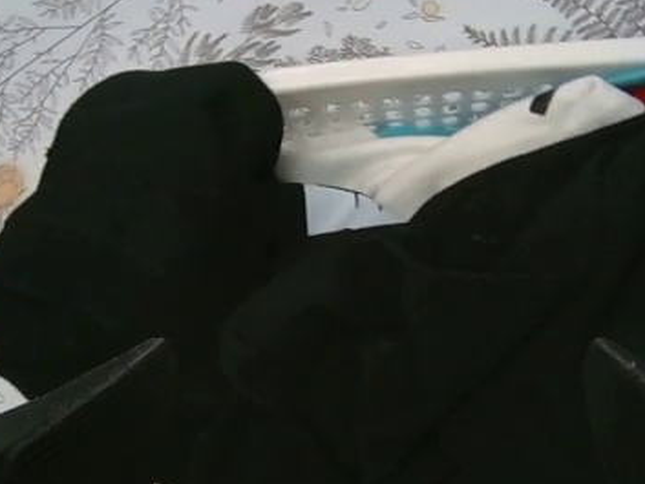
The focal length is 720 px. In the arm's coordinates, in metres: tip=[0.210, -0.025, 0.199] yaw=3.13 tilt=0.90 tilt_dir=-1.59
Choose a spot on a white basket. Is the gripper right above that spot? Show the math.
White basket: at (443, 92)
Going straight down, the gripper lands at: (379, 338)
Gap right in the image ≈ 0.023 m
Gap up in the image ≈ 0.086 m
Image right, in the arm's axes = (cos(yaw), sin(yaw)) = (cos(3.13), sin(3.13)) = (-1.000, 0.012)
Image up, in the arm's axes = (-sin(yaw), cos(yaw)) = (-0.012, -1.000)
Move = gap right · image right + gap up · image up = 0.023 · (-1.000, 0.012) + 0.086 · (-0.012, -1.000) = (-0.024, -0.086) m
Goal = tip + move = (0.210, -0.025) + (-0.024, -0.086) = (0.186, -0.111) m
Length of the move = √((-0.024)² + (-0.086)²) = 0.089 m
Lined up (within 0.02 m)? 0.089 ≥ 0.02, so no
